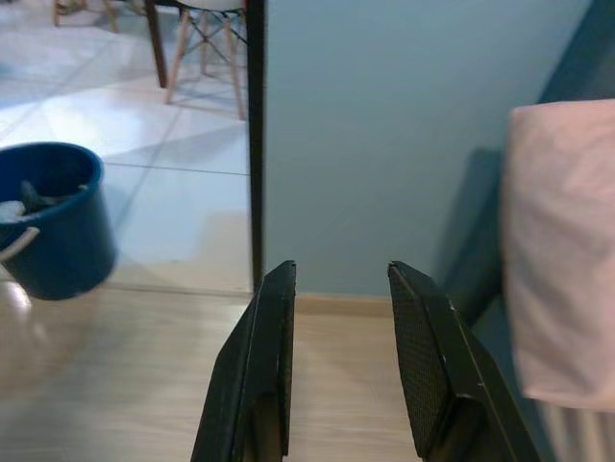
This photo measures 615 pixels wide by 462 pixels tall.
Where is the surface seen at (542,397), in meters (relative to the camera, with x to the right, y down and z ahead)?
(0.263, 0.191, 0.437)

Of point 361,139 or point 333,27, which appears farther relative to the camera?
point 361,139

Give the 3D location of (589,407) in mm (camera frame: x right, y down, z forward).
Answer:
(271, 173, 377)

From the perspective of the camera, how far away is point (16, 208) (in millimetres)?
900

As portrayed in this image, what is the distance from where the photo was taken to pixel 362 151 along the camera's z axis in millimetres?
666

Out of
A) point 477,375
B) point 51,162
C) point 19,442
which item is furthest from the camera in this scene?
point 51,162

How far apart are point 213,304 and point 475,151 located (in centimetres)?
67.3

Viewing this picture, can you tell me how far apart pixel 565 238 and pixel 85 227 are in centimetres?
87.8

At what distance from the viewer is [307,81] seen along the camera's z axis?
58.4cm

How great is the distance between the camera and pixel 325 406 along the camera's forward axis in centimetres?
81.7

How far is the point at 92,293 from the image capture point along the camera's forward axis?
95.2cm

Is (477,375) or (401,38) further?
(401,38)

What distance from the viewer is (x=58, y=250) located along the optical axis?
0.832 m

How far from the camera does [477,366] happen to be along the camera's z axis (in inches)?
2.73

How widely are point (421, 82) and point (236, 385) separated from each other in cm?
58.6

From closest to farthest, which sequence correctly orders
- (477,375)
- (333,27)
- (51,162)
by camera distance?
(477,375) < (333,27) < (51,162)

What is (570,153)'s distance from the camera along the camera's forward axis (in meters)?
0.448

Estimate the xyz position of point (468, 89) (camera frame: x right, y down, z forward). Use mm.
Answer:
(237, -202, 574)

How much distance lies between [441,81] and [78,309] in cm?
90.8

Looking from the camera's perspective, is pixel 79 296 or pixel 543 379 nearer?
pixel 543 379

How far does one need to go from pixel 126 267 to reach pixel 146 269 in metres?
0.052

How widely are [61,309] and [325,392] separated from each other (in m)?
0.638

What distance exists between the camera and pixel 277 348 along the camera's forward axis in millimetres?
72
